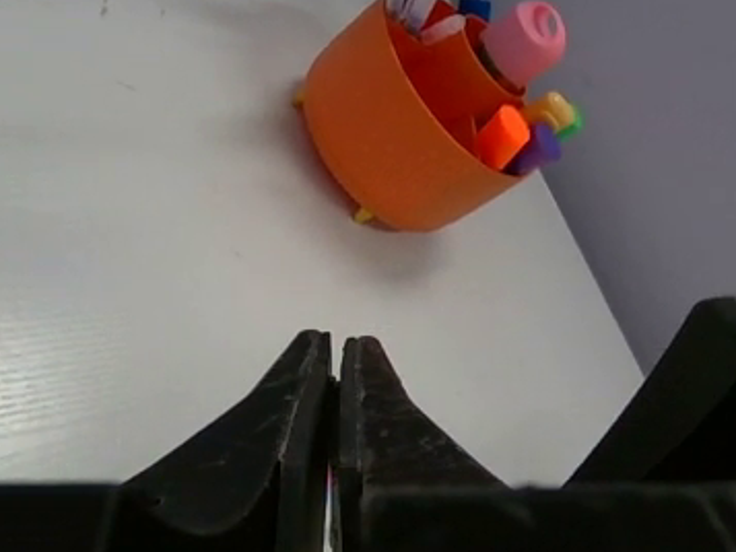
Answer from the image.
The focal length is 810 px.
Question: the pink knob at pixel (x=524, y=42), width
Answer: 4.9 cm.

Question: Measure the pink knob at pixel (x=524, y=42) to the orange round cup at pixel (x=384, y=145), straight line.
Answer: 10.0 cm.

